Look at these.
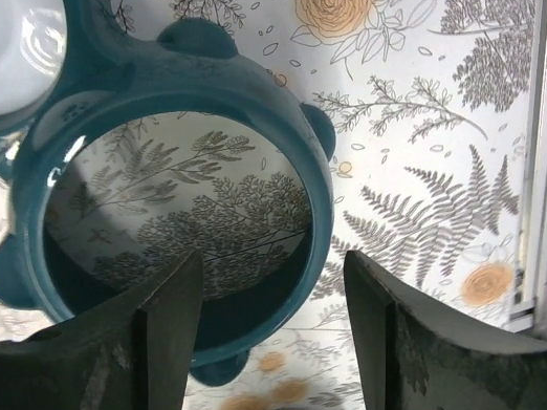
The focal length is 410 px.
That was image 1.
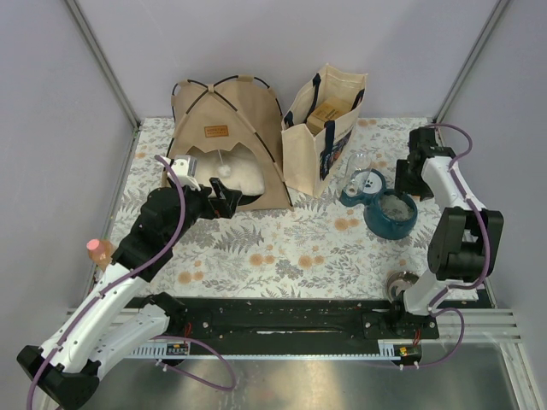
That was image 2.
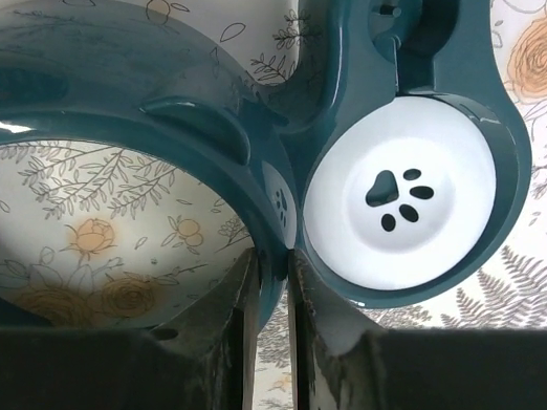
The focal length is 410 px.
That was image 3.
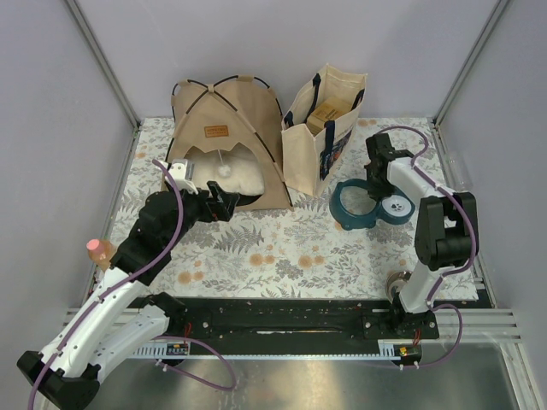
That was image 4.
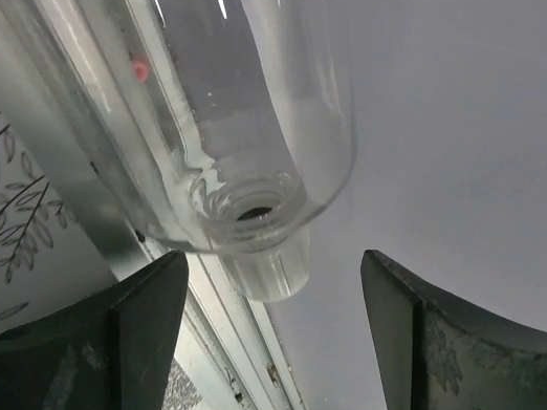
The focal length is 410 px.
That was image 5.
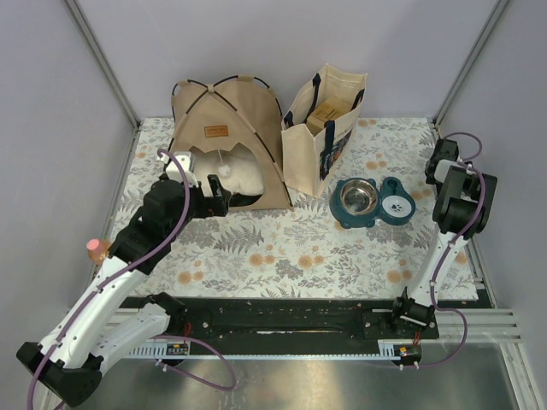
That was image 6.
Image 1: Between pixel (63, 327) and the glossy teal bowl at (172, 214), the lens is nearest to pixel (63, 327).
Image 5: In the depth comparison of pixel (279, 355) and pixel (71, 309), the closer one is pixel (71, 309).
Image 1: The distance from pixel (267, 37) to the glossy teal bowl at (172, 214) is 11.1 cm.
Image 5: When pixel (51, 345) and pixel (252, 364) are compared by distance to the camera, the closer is pixel (51, 345).
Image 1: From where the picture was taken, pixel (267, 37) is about 20.6 cm away.
